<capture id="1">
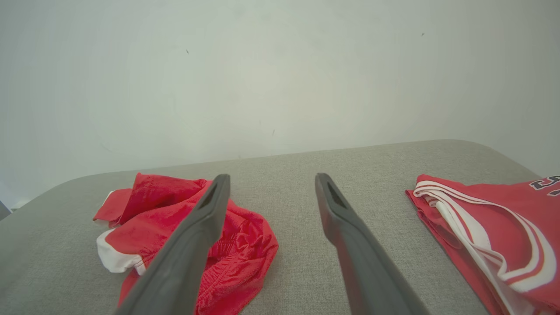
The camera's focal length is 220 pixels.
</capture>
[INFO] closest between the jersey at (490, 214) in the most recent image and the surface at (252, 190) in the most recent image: The jersey at (490, 214) in the most recent image.
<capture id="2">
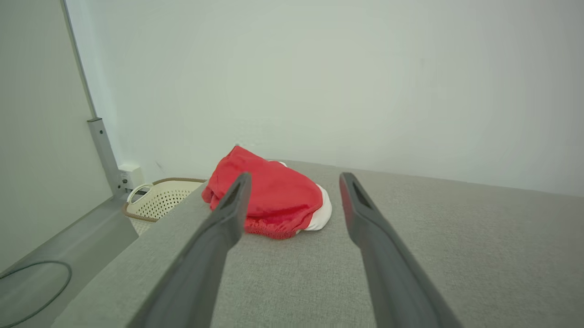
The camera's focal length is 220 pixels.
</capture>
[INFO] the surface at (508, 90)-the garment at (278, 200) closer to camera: The garment at (278, 200).
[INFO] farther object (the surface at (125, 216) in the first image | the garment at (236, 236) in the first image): The surface at (125, 216) in the first image.
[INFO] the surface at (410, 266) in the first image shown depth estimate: 19.7 centimeters.
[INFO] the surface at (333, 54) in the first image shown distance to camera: 49.6 centimeters.
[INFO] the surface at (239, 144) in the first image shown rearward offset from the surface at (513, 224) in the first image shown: 43.3 centimeters.
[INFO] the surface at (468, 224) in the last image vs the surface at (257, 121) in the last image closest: The surface at (468, 224) in the last image.
